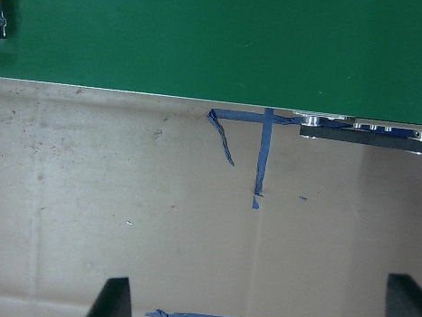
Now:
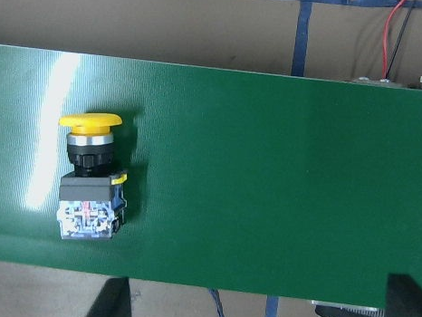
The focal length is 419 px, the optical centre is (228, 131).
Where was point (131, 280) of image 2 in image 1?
[154, 121]
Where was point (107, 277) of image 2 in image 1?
[134, 119]
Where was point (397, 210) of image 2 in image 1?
[361, 39]
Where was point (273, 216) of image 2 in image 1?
[267, 44]
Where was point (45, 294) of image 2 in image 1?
[84, 134]
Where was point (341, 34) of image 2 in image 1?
out of view
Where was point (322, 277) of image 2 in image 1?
[304, 92]
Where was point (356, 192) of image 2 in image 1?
[331, 25]
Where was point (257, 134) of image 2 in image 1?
out of view
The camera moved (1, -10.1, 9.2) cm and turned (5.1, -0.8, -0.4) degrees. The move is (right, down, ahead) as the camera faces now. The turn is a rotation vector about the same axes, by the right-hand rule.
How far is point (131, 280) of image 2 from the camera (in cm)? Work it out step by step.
Same point in image 1: (154, 121)
Lens distortion: small
With the camera's turn undone = (154, 121) rotated by (-5.1, 0.8, 0.4) degrees = (160, 158)
Disparity in y = 158 − 280 = -122 px
Pixels from centre = 158 − 131 = 27 px
Depth = (focal length × move down − pixels from centre × move ahead) ÷ disparity = (419 × (-10.1) − 27 × 9.2) ÷ (-122) = (-4231.9 − 248.4) ÷ (-122) = -4480.3 ÷ (-122) = 36.7 cm
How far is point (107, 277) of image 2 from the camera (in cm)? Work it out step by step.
Same point in image 1: (134, 119)
Lens distortion: small
With the camera's turn undone = (134, 119) rotated by (-5.1, 0.8, 0.4) degrees = (140, 156)
Disparity in y = 156 − 277 = -121 px
Pixels from centre = 156 − 131 = 25 px
Depth = (focal length × move down − pixels from centre × move ahead) ÷ disparity = (419 × (-10.1) − 25 × 9.2) ÷ (-121) = (-4231.9 − 230) ÷ (-121) = -4461.9 ÷ (-121) = 36.9 cm
